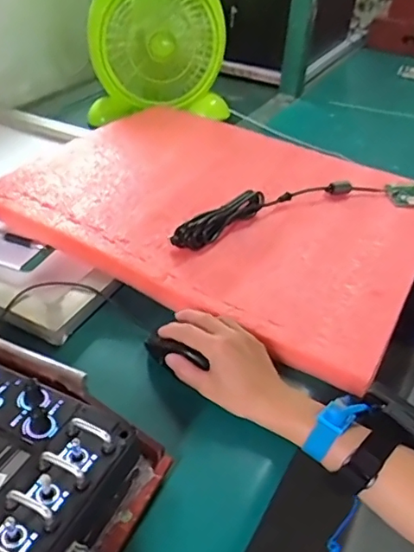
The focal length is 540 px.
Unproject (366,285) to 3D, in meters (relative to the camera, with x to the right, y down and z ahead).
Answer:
(0.181, 0.011, 0.628)

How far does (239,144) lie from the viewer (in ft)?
2.760

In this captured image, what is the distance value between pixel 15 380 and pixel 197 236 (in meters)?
0.280

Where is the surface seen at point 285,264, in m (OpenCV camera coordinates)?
(0.092, -0.013, 0.645)

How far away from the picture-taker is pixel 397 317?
58.6 cm

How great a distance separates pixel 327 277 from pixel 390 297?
0.072 m

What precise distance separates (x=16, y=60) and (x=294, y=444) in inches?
35.69

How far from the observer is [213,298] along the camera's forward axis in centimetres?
56.6

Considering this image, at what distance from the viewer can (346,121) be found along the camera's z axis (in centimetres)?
117.9

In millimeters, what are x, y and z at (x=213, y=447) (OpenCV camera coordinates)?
(6, 145, 454)

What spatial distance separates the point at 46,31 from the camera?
3.514 ft

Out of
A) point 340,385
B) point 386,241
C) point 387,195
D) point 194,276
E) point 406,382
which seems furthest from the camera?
point 406,382

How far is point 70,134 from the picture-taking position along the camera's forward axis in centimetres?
89.5

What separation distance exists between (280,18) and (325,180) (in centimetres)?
48.4

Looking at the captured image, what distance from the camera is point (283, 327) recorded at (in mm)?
548

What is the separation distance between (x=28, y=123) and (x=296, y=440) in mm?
734

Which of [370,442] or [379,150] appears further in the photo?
[379,150]

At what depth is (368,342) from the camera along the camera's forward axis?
1.794 feet

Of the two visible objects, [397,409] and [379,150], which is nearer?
[397,409]

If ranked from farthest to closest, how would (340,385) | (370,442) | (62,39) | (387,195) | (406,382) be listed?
(406,382) → (62,39) → (387,195) → (340,385) → (370,442)

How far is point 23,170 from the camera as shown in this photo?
27.91 inches

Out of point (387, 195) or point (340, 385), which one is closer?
point (340, 385)

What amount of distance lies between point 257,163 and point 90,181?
254 mm
